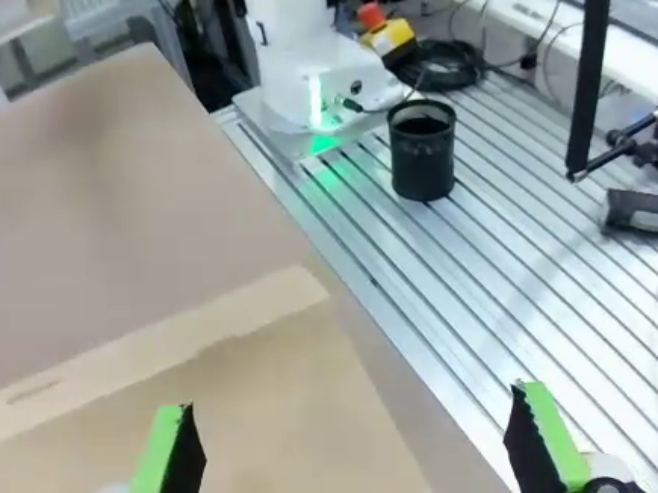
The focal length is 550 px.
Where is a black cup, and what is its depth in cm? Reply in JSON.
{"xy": [422, 148], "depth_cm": 61.4}
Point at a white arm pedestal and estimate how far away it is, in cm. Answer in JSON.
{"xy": [289, 18], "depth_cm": 66.2}
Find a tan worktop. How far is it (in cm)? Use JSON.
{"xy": [35, 232], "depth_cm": 50.4}
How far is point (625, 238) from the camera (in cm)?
58.0
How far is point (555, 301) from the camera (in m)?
0.538
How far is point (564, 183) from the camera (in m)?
0.653
